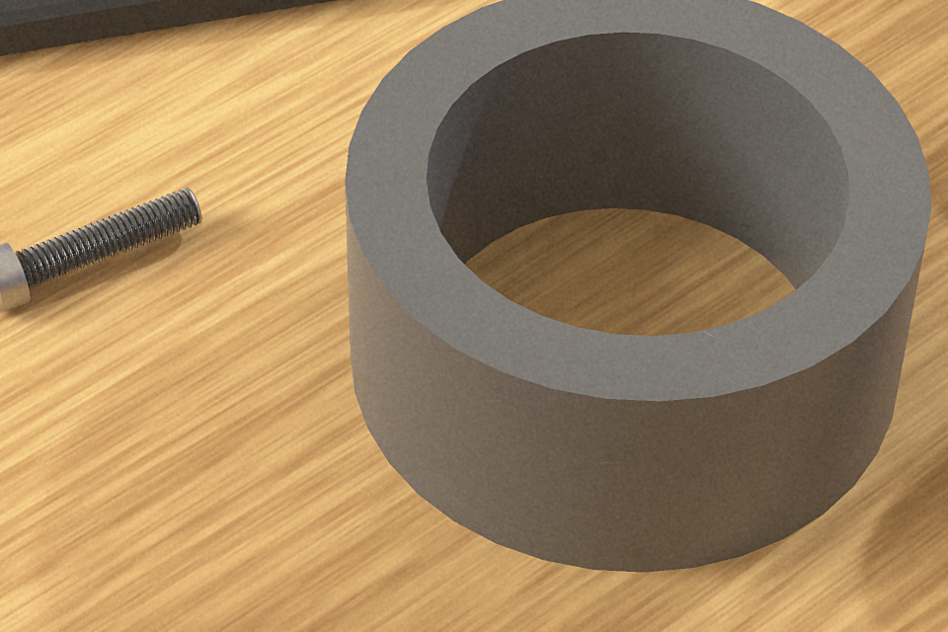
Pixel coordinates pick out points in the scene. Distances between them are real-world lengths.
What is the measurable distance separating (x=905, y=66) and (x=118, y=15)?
16.6cm

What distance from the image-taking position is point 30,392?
0.548m

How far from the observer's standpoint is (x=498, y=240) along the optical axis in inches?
22.64

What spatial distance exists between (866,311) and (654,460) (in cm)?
4.5

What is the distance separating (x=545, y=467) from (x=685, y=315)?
71 mm

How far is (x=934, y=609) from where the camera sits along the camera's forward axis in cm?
51.7

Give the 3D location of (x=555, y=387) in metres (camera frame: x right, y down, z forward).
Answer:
(0.014, 0.012, 0.487)

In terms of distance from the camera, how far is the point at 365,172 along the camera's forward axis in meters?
0.520

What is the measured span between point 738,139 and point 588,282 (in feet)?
0.134

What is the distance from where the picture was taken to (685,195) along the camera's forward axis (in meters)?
0.575

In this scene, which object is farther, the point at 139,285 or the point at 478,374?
the point at 139,285

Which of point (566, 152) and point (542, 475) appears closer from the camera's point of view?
point (542, 475)

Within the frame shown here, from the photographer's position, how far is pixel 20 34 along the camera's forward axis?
0.603 meters

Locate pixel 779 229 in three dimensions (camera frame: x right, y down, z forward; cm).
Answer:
(5.9, -1.7, 56.3)

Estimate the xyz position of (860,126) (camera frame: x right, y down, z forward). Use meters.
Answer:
(0.071, -0.035, 0.529)

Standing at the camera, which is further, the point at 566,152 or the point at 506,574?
the point at 566,152

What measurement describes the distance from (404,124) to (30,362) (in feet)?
0.288

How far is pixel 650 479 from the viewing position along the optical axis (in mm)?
501

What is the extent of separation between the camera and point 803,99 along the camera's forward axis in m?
0.535

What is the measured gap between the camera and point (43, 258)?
0.558 m

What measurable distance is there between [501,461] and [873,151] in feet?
0.293
